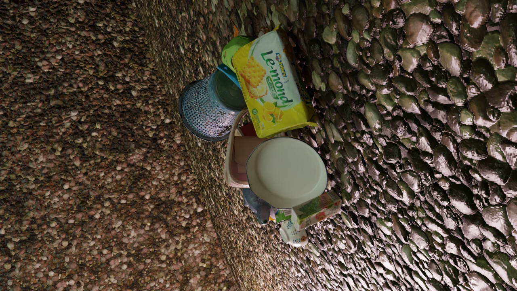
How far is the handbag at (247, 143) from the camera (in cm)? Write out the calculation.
Edges: (247, 109), (240, 188)
True size ≈ 22.2 cm
Size in pixels = √((247 − 240)² + (188 − 109)²) = 79 px
Focal length ≈ 370 px
Distance = focal length × true size ÷ size in pixels = 370 × 22.2 ÷ 79 = 104.0 cm
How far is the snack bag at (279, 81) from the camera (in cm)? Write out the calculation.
Edges: (255, 39), (288, 130)
True size ≈ 23.0 cm
Size in pixels = √((288 − 255)² + (130 − 39)²) = 97 px
Distance = focal length × true size ÷ size in pixels = 370 × 23.0 ÷ 97 = 87.7 cm
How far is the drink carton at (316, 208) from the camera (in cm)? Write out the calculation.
Edges: (291, 221), (341, 198)
True size ≈ 13.2 cm
Size in pixels = √((341 − 291)² + (221 − 198)²) = 55 px
Distance = focal length × true size ÷ size in pixels = 370 × 13.2 ÷ 55 = 88.8 cm
